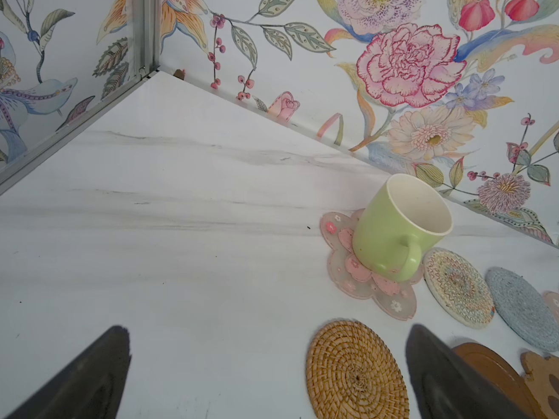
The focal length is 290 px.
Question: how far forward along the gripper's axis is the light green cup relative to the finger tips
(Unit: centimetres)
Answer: 18.4

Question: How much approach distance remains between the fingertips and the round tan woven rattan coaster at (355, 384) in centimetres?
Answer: 10.2

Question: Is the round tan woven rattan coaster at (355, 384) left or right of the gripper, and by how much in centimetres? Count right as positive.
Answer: 8.6

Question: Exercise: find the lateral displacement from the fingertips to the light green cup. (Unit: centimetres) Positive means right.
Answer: 14.6

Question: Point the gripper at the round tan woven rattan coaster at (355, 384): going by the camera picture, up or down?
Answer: down

